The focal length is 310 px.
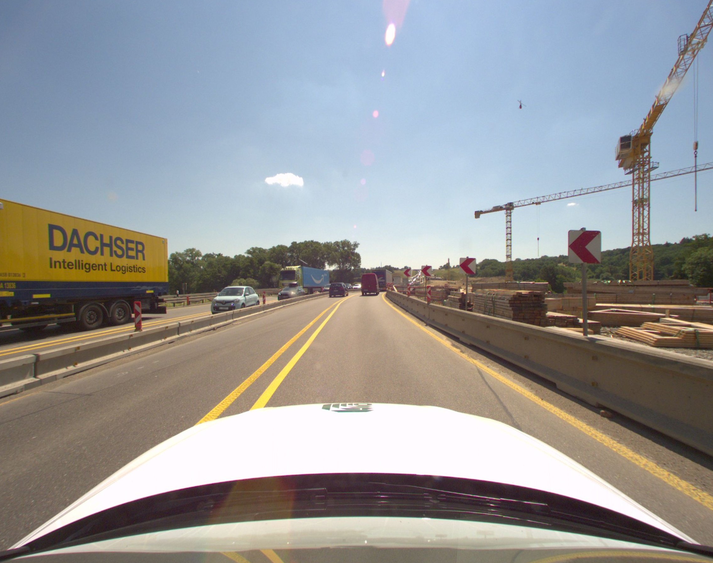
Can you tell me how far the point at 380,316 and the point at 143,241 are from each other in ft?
37.5

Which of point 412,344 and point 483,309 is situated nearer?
point 412,344

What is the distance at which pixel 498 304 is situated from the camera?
12941 millimetres

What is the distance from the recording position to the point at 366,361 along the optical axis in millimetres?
6312

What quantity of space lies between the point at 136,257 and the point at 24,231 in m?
4.54

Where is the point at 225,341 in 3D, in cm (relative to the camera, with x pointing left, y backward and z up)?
(365, -829, -166)

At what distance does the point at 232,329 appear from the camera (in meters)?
10.7

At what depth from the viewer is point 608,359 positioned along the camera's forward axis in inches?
152

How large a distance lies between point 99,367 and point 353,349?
17.1ft

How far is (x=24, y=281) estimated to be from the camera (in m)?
8.40

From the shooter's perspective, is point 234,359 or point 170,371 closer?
point 170,371

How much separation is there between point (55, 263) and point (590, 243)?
13.8 meters

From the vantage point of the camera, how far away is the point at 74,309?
10393mm

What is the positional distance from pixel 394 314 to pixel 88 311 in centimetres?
1284

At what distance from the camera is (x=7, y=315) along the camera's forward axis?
26.9ft

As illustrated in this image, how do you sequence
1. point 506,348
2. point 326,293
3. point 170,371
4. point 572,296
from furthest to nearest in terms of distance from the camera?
point 326,293 > point 572,296 > point 506,348 > point 170,371

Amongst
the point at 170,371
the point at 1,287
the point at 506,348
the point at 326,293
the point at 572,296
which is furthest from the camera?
the point at 326,293

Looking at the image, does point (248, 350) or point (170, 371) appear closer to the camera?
point (170, 371)

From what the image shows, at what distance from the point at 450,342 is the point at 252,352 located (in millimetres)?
5251

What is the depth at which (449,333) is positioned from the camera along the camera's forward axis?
9478mm

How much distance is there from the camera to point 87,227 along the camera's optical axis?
10589 mm

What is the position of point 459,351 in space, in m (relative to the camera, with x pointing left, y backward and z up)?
(-2.44, -7.40, -1.66)

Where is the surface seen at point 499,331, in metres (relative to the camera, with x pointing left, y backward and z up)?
(-2.98, -6.59, -1.04)
